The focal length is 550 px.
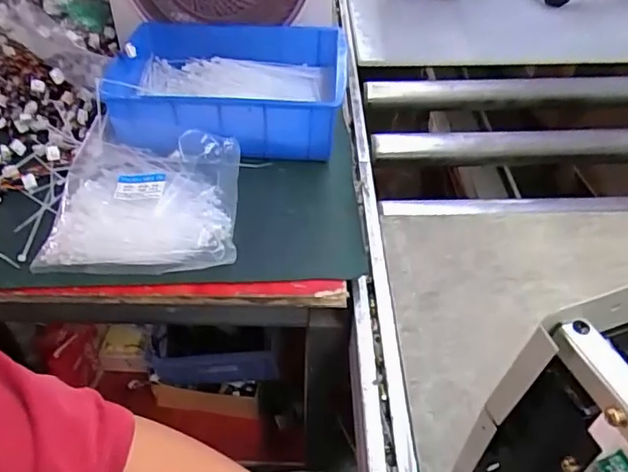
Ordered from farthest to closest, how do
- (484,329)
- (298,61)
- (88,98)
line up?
(298,61)
(88,98)
(484,329)

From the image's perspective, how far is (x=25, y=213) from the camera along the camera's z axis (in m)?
0.626

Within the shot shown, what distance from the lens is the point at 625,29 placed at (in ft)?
3.714

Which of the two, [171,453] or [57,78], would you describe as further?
[57,78]

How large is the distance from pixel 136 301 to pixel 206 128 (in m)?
0.228

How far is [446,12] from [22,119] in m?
0.844

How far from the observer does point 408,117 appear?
95.5 cm

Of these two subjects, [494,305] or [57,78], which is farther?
[57,78]

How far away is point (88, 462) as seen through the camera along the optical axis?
0.329m

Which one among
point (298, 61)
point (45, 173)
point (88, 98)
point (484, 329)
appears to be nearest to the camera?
point (484, 329)

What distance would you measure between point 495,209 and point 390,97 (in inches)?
12.44

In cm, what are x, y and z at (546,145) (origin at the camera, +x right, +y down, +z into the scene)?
(33.1, -12.9, 80.9)

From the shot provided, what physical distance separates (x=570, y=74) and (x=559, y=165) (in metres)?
0.217

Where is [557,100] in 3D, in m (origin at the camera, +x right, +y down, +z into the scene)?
(0.398, -0.221, 0.931)

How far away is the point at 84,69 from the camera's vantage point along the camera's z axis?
712mm

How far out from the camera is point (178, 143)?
0.642 m

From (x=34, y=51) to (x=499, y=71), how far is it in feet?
2.356

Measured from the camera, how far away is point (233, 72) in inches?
29.98

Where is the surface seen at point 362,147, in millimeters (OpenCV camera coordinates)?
(66, -123, 777)

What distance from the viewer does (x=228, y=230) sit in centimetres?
59.3

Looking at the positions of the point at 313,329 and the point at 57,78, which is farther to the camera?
the point at 57,78

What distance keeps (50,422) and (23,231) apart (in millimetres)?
356

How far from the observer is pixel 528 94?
92.7 centimetres
